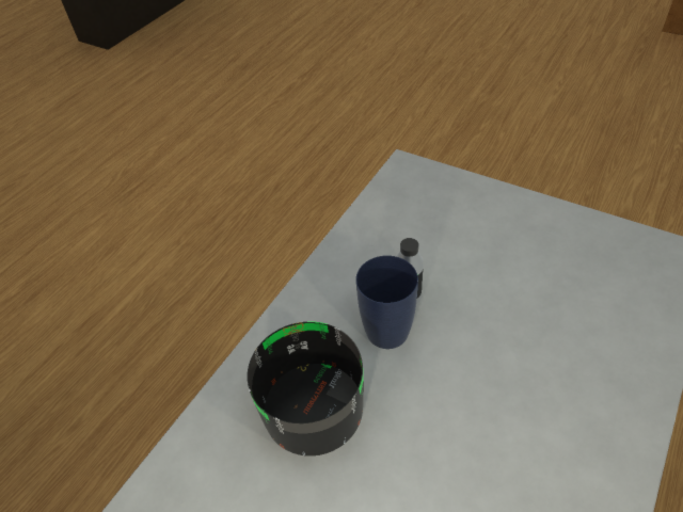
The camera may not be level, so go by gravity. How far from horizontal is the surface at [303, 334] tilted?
About 89°
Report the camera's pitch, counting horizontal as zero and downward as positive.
About 48°
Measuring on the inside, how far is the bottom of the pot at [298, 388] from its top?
About 0.113 m
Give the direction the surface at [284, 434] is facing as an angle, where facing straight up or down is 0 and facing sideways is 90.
About 88°
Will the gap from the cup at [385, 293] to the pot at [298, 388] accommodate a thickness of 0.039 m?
Yep
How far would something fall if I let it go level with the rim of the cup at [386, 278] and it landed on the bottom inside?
About 0.139 m
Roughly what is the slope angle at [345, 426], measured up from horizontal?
About 88°
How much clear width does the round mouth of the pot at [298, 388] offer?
About 0.162 m
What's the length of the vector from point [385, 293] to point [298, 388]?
About 0.214 m
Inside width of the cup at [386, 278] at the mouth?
About 0.093 m
